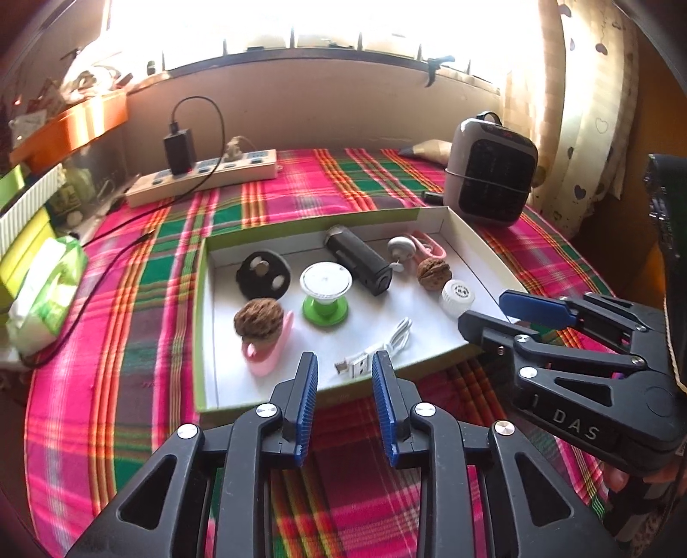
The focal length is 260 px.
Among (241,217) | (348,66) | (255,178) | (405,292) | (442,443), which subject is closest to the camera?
(442,443)

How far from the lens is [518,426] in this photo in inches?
5.48

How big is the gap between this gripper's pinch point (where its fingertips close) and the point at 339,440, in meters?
0.050

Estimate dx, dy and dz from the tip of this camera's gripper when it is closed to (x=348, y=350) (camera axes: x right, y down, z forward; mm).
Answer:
(4, 5, 45)

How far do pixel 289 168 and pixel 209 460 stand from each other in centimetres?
41.2

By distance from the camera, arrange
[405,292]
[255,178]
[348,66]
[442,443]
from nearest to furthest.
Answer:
[442,443], [405,292], [255,178], [348,66]

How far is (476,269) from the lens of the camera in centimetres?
23.3

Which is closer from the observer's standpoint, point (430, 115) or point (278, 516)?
point (278, 516)

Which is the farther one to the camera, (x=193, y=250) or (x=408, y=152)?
(x=408, y=152)

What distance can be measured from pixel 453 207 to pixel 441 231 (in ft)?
0.167

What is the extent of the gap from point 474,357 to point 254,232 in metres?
0.199

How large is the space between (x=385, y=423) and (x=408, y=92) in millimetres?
625

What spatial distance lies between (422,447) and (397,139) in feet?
2.053

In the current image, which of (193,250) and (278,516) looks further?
(193,250)

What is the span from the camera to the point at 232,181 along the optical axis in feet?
1.109

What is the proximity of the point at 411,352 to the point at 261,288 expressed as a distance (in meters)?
0.117

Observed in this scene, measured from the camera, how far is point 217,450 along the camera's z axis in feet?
0.202

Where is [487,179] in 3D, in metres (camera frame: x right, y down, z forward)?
(0.167, -0.131, 0.256)

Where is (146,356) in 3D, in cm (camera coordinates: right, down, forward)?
(-14.8, 4.9, 15.5)

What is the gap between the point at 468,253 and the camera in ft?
0.783

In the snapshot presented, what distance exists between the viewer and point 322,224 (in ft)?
0.735

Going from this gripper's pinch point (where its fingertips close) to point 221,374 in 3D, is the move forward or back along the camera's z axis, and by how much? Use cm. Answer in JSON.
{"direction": "forward", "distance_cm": 2.3}

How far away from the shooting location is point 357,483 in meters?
0.118

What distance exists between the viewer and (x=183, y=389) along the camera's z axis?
0.144 meters

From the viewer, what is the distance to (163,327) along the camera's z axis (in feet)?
0.573

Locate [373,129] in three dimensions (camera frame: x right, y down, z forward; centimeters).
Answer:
(6.7, -36.4, 50.9)

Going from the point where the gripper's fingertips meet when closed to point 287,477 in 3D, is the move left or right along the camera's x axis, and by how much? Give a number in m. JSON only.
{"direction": "left", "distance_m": 0.031}
